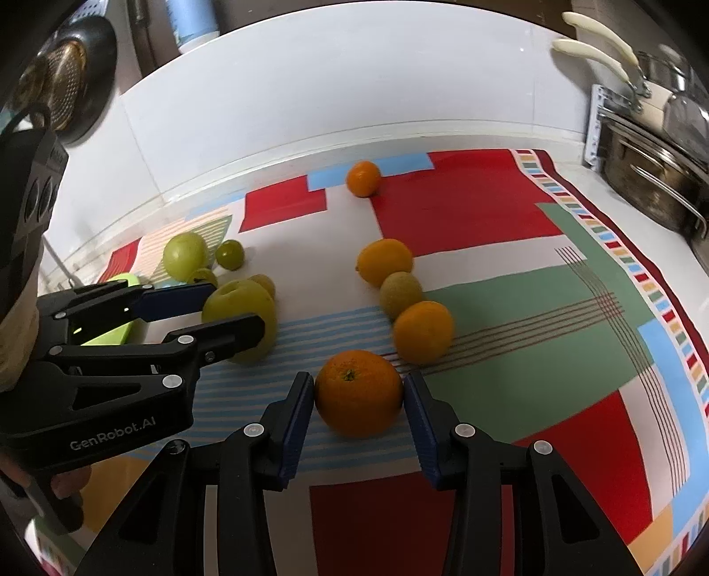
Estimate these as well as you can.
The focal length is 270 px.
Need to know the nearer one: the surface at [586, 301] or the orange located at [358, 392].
The orange located at [358, 392].

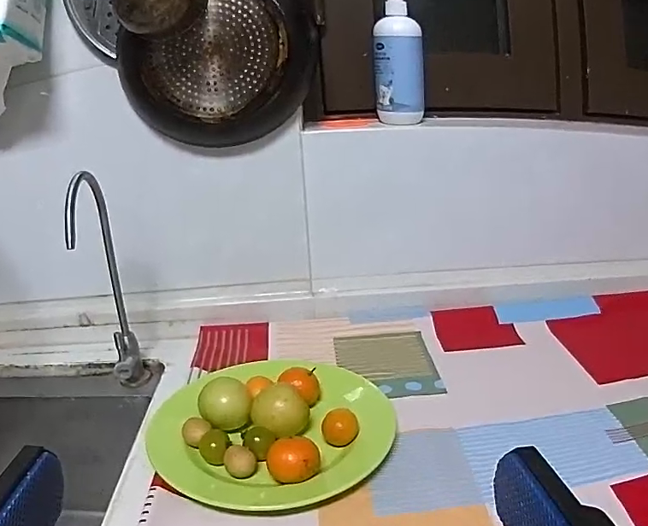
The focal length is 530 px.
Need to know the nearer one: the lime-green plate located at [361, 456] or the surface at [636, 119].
The lime-green plate located at [361, 456].

